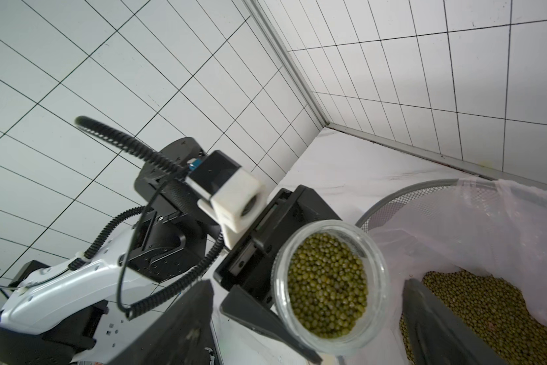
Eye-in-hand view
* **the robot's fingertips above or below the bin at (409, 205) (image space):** Below
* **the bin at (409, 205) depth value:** 10 in
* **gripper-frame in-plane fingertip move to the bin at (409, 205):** Right 5 in, then down 3 in
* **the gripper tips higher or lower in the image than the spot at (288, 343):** Higher
